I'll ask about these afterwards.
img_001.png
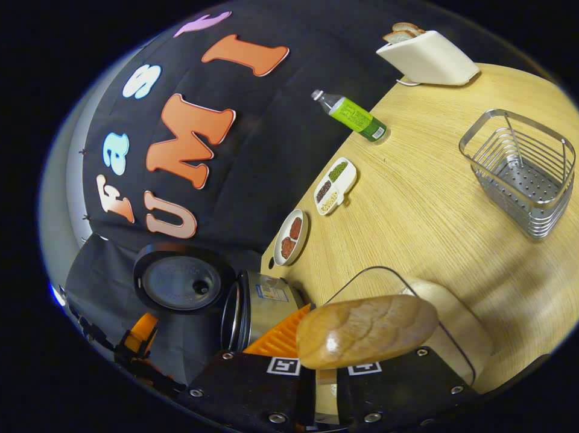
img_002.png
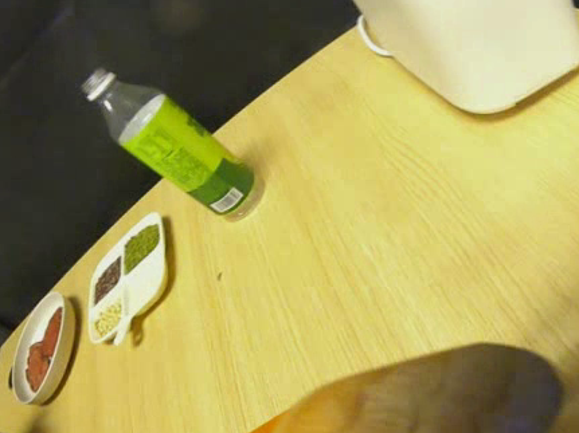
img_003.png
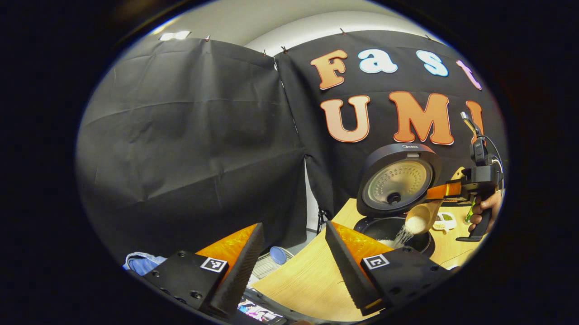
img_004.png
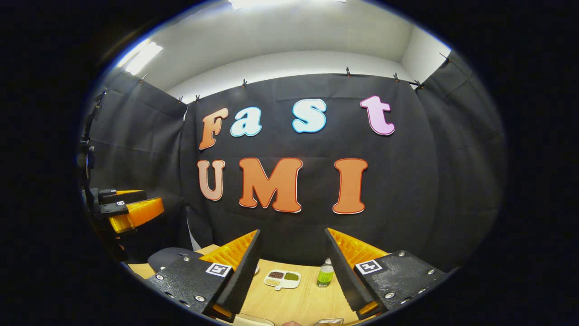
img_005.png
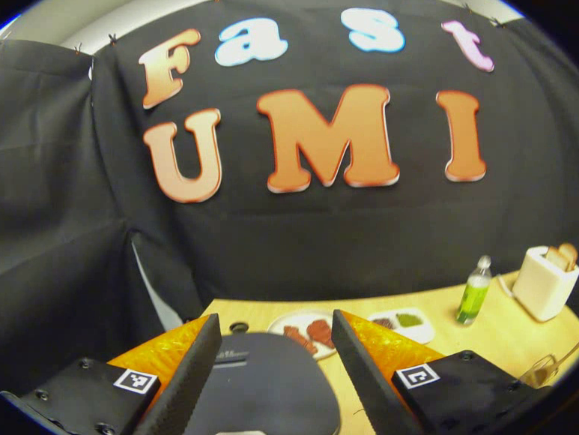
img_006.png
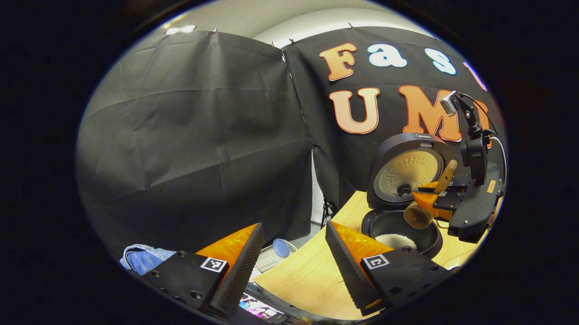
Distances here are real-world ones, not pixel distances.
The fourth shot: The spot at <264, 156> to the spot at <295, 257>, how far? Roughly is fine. Roughly 676 mm
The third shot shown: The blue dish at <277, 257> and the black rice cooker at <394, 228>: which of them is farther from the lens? The blue dish
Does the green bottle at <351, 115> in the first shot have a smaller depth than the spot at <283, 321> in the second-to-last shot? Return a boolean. True
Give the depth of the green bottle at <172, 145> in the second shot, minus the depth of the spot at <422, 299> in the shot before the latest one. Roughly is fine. -240 mm
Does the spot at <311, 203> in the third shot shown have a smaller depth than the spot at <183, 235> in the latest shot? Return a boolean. False
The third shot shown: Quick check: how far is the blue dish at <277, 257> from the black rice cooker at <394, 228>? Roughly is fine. Roughly 1076 mm
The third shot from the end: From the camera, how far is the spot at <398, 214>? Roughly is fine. Roughly 554 mm
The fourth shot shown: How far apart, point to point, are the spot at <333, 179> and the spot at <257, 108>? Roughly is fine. Roughly 652 mm
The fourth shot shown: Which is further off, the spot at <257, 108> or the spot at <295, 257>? The spot at <257, 108>
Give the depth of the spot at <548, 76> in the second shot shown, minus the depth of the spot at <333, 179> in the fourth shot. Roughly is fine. -421 mm
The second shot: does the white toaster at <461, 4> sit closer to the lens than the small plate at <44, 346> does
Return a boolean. True
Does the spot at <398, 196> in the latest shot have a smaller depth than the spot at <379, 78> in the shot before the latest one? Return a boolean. True
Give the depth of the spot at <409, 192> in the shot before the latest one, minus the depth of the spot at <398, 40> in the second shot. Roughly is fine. 241 mm
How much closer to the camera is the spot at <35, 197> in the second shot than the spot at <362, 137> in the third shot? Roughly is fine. 148 mm
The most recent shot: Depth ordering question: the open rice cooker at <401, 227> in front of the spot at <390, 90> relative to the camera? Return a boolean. True
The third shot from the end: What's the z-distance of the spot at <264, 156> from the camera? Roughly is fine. Roughly 770 mm
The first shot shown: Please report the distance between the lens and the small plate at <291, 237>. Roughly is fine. Roughly 649 mm
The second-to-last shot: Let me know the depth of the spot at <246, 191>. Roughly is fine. Roughly 684 mm
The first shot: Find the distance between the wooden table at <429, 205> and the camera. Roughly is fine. Roughly 221 mm
